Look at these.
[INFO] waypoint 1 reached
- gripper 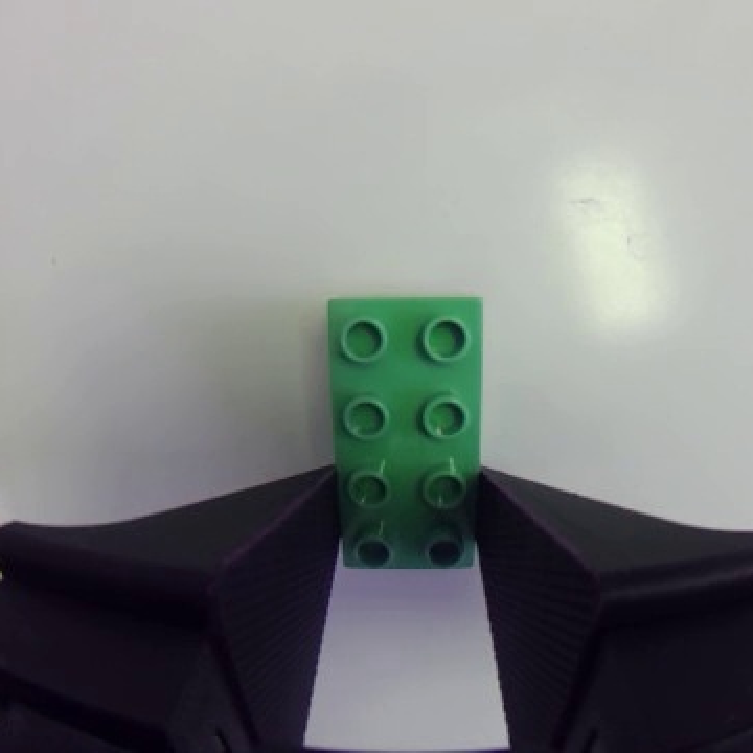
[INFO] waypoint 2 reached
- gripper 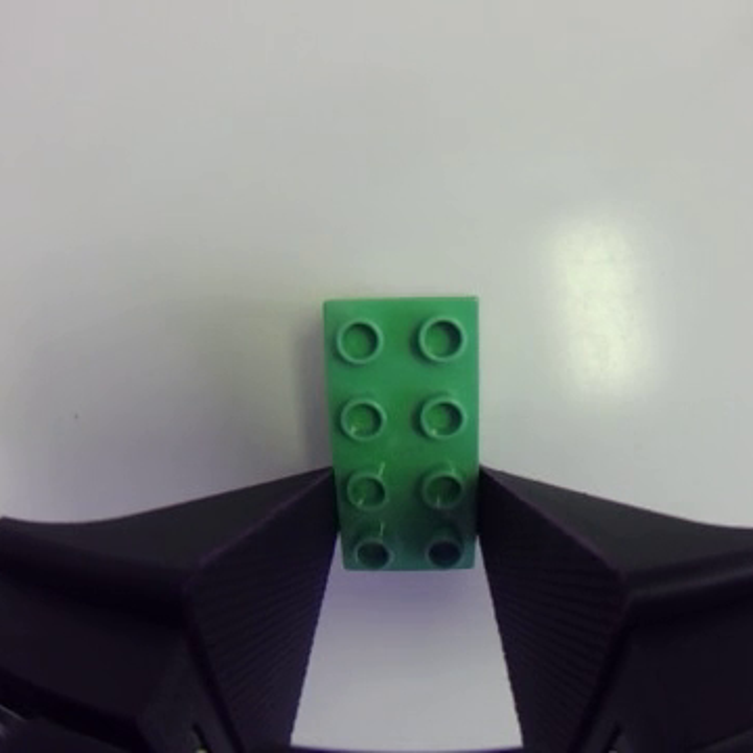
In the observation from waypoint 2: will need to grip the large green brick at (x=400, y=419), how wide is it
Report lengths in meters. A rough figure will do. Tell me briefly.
About 0.03 m across.
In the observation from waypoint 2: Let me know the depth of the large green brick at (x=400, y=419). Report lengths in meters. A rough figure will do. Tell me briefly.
About 0.10 m from the camera.
